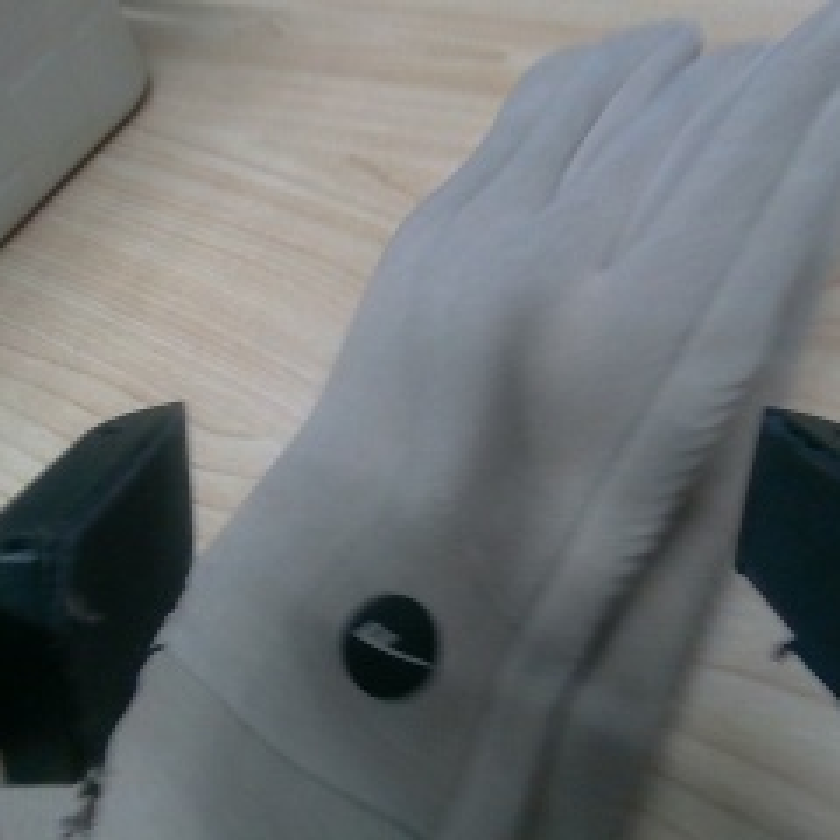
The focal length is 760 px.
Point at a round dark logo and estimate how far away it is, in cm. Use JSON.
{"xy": [390, 645], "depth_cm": 12.8}
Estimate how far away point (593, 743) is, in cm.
10.9
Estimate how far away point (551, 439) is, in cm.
14.2
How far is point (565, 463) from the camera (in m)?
0.136
